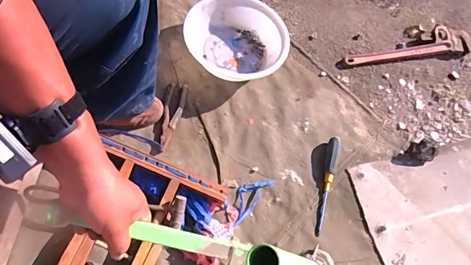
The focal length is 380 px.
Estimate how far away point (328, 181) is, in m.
0.832
